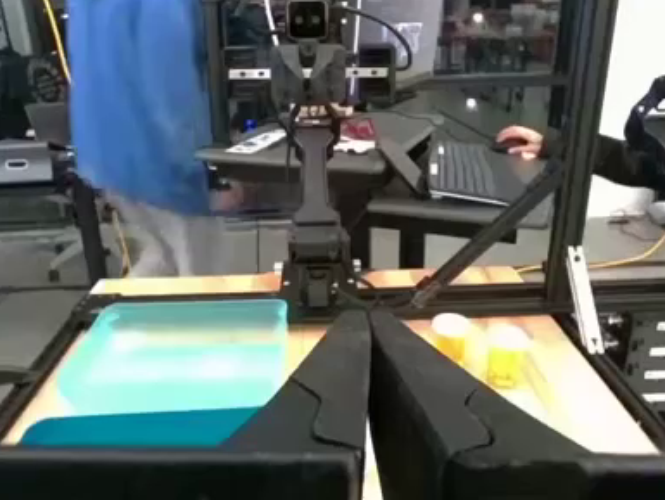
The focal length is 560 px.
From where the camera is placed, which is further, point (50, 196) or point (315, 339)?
point (50, 196)

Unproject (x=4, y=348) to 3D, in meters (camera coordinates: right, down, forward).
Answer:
(-1.265, 0.379, 2.109)

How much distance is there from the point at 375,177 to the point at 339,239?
14.66 inches

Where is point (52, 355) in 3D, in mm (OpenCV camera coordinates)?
(-372, 140, 732)

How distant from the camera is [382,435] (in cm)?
8.7

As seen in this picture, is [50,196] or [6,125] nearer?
[50,196]

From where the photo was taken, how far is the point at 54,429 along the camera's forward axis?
551mm

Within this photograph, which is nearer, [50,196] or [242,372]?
[242,372]

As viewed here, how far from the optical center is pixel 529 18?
3.207m

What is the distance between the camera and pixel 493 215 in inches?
40.57

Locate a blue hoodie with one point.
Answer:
(149, 83)

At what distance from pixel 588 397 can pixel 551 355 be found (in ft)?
0.283

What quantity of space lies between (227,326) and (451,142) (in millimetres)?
850

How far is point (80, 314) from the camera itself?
0.819 meters

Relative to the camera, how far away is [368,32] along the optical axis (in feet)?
3.344

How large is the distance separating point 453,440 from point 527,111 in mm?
3512

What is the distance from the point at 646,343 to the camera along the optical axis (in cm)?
80.2

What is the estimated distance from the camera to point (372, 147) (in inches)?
49.00
